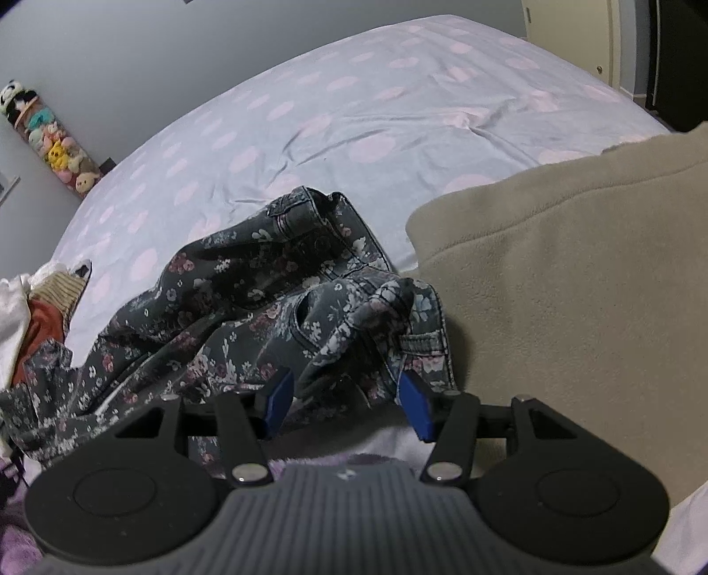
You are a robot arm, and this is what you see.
**Question:** closer one? the spot at [578, 436] / the beige fleece seen at [575, 287]
**Answer:** the spot at [578, 436]

**Question:** Give me the range from the camera to the bed seen at [398, 102]. I need it in mm.
**Answer:** approximately 468 mm

**Question:** What distance separates the floral jeans seen at [248, 300] from the camera (mm)?
**Answer:** approximately 319 mm

**Question:** Depth reading at the spot at [522, 205] (mm)?
**Answer:** approximately 217 mm

